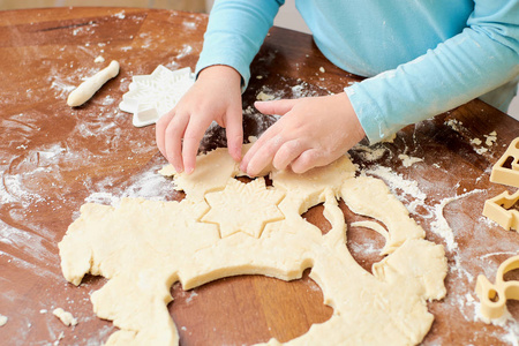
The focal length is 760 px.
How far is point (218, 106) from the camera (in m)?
0.649
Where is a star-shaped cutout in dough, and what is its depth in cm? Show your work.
Pixel: (243, 208)
Edges: (202, 217), (284, 196)
Size in pixels = sqrt((284 - 202)**2 + (217 - 196)**2) = 85 px
Real size ~ 6.6 cm
Depth = focal length * real size / size in pixels = 760 * 6.6 / 85 = 59.0 cm
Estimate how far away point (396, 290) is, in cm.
53.3
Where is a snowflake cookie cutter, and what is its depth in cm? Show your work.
Pixel: (156, 93)
Edges: (123, 111), (190, 70)
Size in pixels = sqrt((190 - 123)**2 + (111 - 70)**2) = 79 px
Real size ~ 7.4 cm
Depth = focal length * real size / size in pixels = 760 * 7.4 / 79 = 71.2 cm
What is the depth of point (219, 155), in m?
0.641
